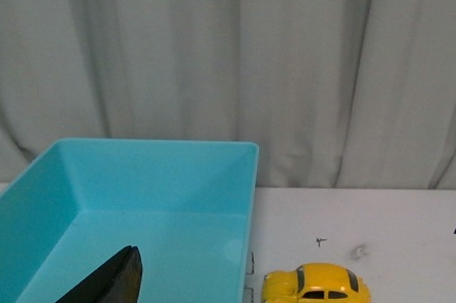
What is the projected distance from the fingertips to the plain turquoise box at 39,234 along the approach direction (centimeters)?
26.6 cm

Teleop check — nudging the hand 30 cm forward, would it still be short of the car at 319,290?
nope

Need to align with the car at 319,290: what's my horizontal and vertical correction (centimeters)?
right 4.3 cm, down 21.7 cm

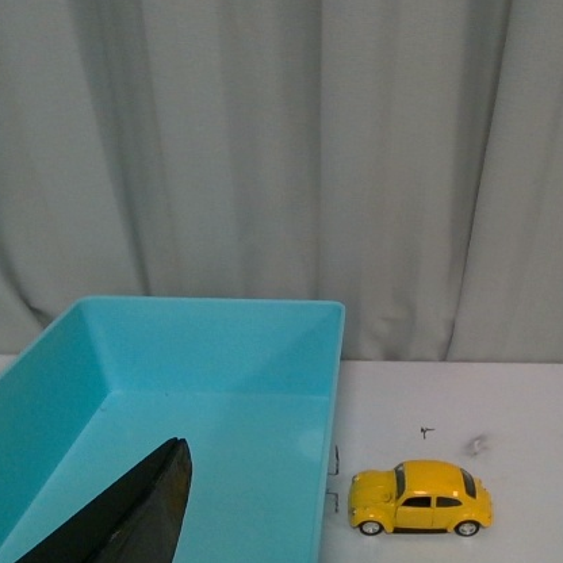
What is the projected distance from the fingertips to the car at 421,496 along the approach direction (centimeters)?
18.7 cm

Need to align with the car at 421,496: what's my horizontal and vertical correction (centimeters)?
right 4.1 cm, down 21.7 cm

